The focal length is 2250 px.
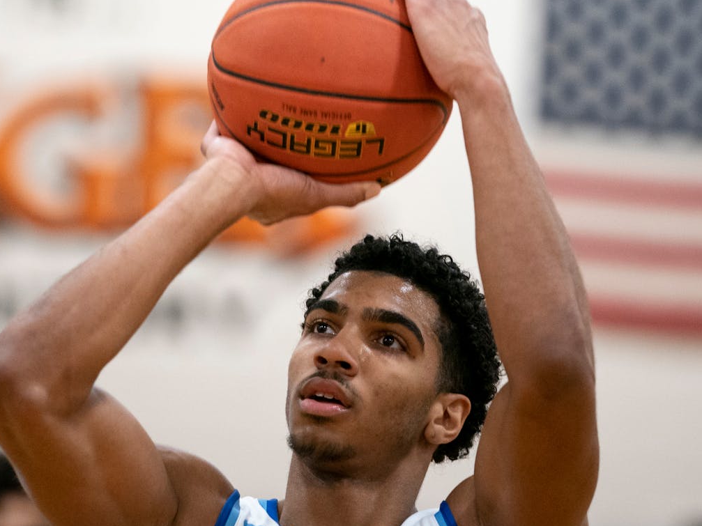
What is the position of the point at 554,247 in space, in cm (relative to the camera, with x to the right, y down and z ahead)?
(40, -3, 447)

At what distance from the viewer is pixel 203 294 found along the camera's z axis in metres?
13.4

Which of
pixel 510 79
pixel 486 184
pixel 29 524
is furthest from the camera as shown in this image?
pixel 510 79

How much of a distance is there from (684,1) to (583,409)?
9.44 m

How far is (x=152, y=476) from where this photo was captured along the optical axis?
15.2 feet

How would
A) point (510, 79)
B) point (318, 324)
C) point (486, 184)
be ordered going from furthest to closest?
point (510, 79) → point (318, 324) → point (486, 184)

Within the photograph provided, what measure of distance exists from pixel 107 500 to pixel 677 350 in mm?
8901

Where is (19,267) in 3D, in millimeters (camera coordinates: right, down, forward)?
(-1984, 25, 13501)

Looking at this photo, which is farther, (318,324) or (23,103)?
(23,103)

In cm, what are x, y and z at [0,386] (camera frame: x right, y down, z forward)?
(-67, 24, 431)

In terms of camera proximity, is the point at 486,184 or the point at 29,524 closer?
the point at 486,184

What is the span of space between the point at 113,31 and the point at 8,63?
69 centimetres

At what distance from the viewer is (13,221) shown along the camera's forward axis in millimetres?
13680

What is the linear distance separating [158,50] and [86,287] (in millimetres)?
9518

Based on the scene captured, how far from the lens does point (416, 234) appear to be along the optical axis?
13.0 m

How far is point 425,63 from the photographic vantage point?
4919 millimetres

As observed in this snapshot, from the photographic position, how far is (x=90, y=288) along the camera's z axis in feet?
14.7

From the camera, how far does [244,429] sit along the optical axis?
12.8m

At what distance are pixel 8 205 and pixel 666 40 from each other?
13.5ft

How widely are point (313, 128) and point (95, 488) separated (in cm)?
97

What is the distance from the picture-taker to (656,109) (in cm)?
1344

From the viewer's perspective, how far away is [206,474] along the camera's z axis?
199 inches

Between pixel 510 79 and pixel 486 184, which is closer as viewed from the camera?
pixel 486 184
